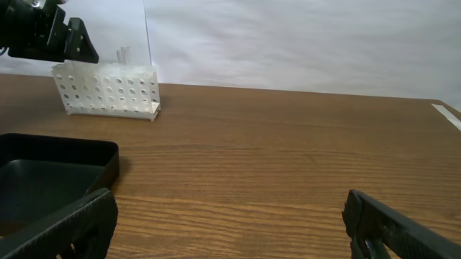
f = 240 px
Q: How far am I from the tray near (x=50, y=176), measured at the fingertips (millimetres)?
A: Roughly 335 millimetres.
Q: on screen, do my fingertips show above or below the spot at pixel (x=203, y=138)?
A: The fingertips appear below the spot at pixel (x=203, y=138) in the image.
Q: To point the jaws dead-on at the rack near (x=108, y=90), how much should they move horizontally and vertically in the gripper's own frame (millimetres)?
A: To center the rack near (x=108, y=90) on the tool axis, the gripper moves 232 millimetres to the left and 66 millimetres down.
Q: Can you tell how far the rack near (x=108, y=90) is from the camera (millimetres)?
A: 439 millimetres or so.
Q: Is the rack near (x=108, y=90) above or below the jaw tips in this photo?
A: The rack near (x=108, y=90) appears above the jaw tips in the photo.
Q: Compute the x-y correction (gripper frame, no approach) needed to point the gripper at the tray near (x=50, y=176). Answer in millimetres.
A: The gripper should go 250 millimetres to the left and 134 millimetres down.
